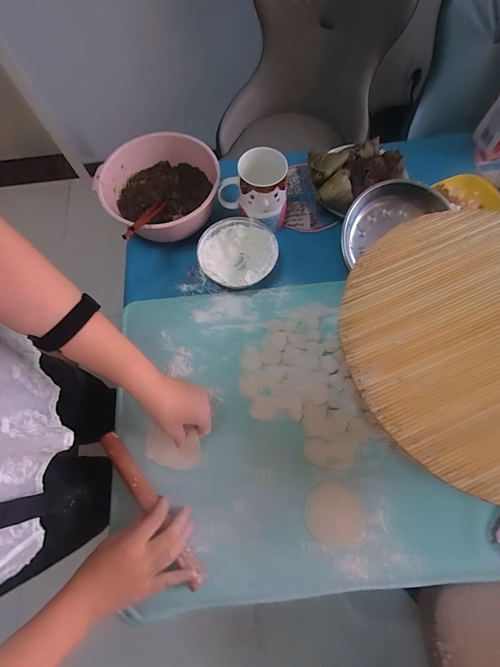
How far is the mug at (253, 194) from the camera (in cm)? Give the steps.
Opposite edges: (272, 148), (272, 231)
True span ≈ 14.9 cm
Span in pixels = 231 - 148 = 83 px
Focal length ≈ 300 px
Distance from the camera = focal length × true span / span in pixels = 300 × 14.9 / 83 = 53.9 cm
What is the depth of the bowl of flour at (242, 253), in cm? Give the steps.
Opposite edges: (196, 253), (279, 253)
True span ≈ 15.2 cm
Span in pixels = 279 - 196 = 83 px
Distance from the camera = focal length × true span / span in pixels = 300 × 15.2 / 83 = 54.9 cm
